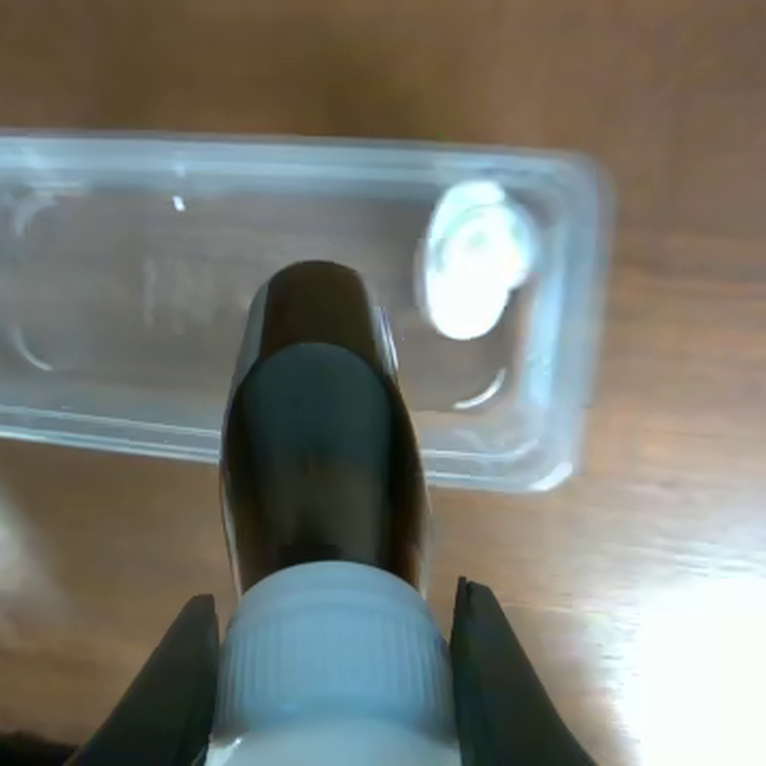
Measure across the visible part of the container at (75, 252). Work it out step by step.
Actual size ~ 18.1 cm
Edges: (216, 459), (236, 138)
Size in pixels = sqrt((236 - 216)**2 + (459 - 138)**2) = 322 px
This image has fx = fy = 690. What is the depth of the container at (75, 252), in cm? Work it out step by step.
Depth = focal length * actual size / size in pixels = 690 * 18.1 / 322 = 38.8 cm
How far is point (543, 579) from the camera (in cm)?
38.2
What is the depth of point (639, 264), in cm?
34.9
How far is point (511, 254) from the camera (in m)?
0.25
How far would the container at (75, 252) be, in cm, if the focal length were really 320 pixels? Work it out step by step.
Depth = focal length * actual size / size in pixels = 320 * 18.1 / 322 = 18.0 cm
